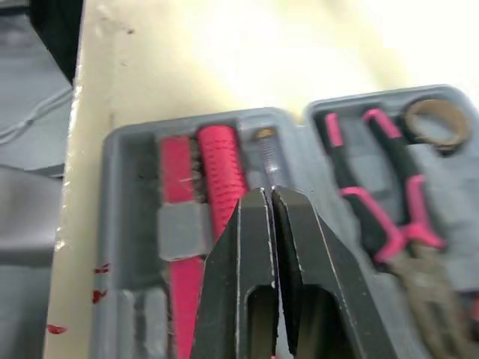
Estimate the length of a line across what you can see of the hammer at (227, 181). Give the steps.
True size ~ 2.1 cm
Endpoints: (206, 185), (243, 179)
Size in pixels = sqrt((243 - 206)**2 + (185 - 179)**2) = 37 px
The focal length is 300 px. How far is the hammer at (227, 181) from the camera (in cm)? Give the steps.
Distance = focal length * true size / size in pixels = 300 * 2.1 / 37 = 17.0 cm
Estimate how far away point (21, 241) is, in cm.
28.1
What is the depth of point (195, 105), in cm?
21.8
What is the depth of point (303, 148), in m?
0.180
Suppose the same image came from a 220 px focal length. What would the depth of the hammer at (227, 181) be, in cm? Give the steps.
Distance = focal length * true size / size in pixels = 220 * 2.1 / 37 = 12.5 cm
